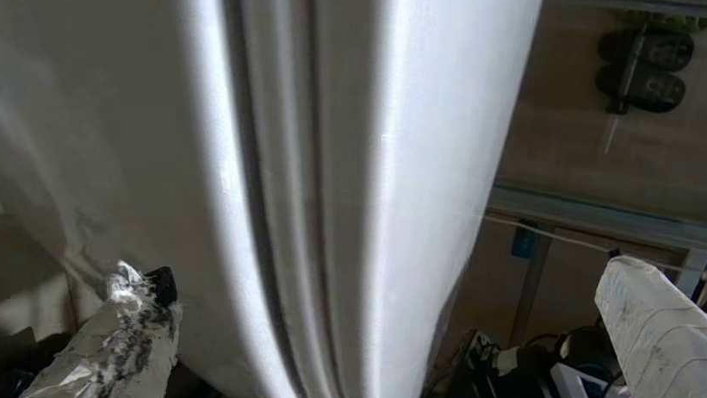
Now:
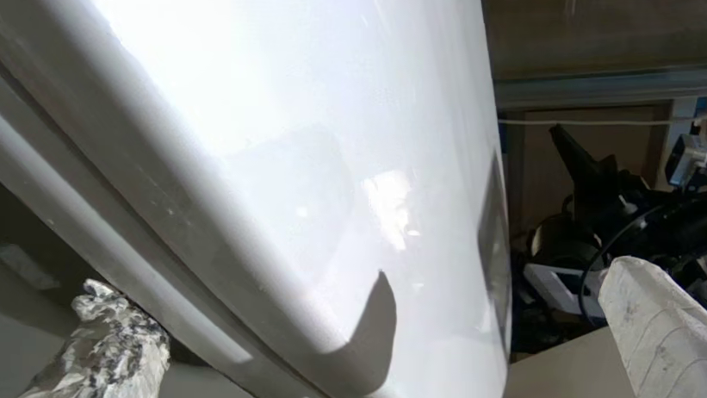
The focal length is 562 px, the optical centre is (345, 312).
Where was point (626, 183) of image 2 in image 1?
hidden
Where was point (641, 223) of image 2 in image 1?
hidden
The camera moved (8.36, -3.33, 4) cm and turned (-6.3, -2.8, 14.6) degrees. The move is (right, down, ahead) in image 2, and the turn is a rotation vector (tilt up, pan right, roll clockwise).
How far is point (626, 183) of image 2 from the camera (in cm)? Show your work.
Same point in image 1: hidden, so can't triangulate
Depth ≈ 59.8 cm
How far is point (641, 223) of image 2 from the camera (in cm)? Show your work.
Same point in image 1: hidden, so can't triangulate
Depth ≈ 57.2 cm
